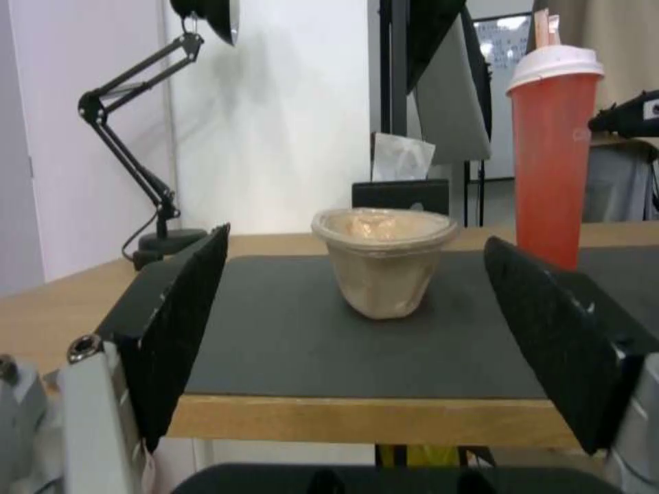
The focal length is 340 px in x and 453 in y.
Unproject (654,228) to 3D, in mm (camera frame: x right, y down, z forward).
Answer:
(671, -31, 679)

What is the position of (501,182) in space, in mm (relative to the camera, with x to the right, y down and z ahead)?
(1404, -400, 2685)

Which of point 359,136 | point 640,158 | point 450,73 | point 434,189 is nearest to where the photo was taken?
point 434,189

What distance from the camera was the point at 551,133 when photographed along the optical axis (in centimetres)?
34.0

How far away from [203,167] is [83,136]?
0.326 m

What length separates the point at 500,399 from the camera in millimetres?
213

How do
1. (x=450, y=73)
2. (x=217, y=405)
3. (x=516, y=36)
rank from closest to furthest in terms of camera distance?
(x=217, y=405) < (x=450, y=73) < (x=516, y=36)

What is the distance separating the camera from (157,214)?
0.738 metres

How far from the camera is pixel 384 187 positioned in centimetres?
69.2

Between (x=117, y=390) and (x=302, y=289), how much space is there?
0.367 metres

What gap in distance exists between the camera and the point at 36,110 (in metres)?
0.892

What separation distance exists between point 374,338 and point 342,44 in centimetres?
69.4

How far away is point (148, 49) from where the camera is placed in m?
0.855

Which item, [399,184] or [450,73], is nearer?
[399,184]

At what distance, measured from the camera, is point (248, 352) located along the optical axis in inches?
11.32

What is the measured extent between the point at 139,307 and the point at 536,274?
108 millimetres

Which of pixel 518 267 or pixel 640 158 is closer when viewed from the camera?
pixel 518 267

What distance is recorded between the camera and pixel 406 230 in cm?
42.8

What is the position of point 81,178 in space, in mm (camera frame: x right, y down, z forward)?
(-673, -144, 901)

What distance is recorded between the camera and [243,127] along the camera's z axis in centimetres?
88.3

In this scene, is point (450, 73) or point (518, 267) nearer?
point (518, 267)

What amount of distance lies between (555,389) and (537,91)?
1.074 ft

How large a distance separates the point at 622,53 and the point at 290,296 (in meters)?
1.185
